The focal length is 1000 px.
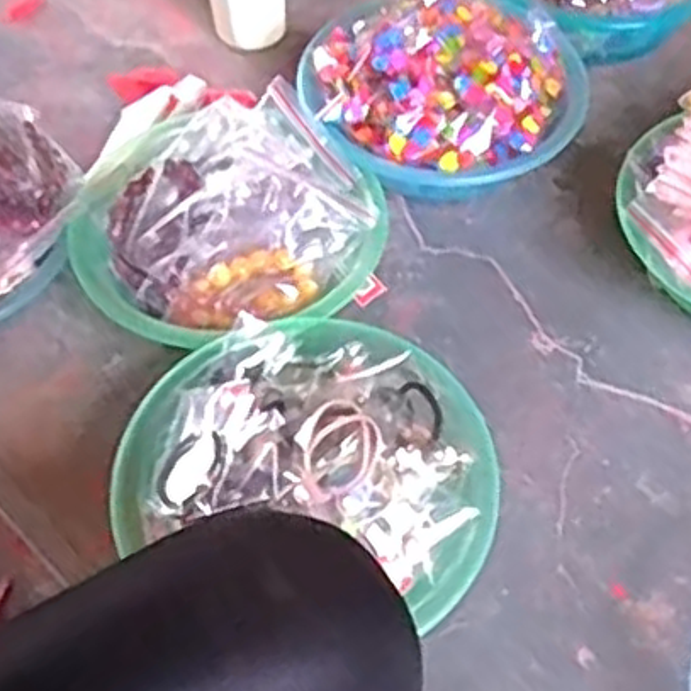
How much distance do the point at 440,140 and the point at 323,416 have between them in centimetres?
27.6

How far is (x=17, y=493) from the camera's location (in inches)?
29.67

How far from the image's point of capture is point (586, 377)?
2.474ft

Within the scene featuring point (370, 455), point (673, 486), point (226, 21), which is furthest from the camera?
point (226, 21)

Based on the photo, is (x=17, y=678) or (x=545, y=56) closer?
(x=17, y=678)

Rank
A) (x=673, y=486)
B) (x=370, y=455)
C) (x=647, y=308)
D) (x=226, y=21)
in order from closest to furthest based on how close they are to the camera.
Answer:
1. (x=370, y=455)
2. (x=673, y=486)
3. (x=647, y=308)
4. (x=226, y=21)

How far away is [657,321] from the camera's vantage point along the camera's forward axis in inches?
30.76

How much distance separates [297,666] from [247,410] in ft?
0.935

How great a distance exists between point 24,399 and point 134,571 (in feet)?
1.270

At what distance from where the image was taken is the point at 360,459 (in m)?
0.621

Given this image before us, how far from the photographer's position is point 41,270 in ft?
2.474

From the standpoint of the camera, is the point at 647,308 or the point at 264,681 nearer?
the point at 264,681

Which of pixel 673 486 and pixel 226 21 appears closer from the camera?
pixel 673 486

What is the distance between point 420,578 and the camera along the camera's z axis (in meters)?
0.620

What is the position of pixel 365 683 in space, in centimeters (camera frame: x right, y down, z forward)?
(0.8, 13.2, 39.4)

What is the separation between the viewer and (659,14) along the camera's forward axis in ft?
2.990

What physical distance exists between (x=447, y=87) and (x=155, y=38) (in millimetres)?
364

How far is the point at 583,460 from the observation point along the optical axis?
0.716 meters

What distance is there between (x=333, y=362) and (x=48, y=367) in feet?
0.800

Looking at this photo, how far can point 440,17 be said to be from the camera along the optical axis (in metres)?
0.832

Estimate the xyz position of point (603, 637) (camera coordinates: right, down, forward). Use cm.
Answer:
(16.6, 18.8, 64.8)

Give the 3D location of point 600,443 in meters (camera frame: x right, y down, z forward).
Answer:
(0.183, 0.071, 0.723)

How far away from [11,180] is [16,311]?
0.097 meters
